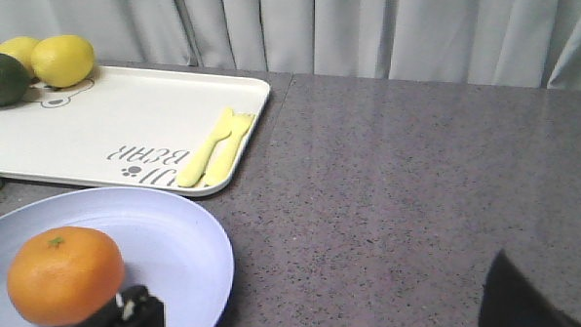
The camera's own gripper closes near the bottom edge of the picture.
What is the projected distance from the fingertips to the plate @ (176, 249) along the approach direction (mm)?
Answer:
Roughly 268 millimeters.
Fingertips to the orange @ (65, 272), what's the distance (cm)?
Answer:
Roughly 27.1 centimeters.
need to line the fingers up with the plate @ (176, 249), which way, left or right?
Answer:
Left.
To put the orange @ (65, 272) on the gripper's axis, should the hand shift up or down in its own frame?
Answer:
Down.
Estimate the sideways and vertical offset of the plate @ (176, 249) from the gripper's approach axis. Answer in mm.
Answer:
118 millimeters to the left, 126 millimeters down.
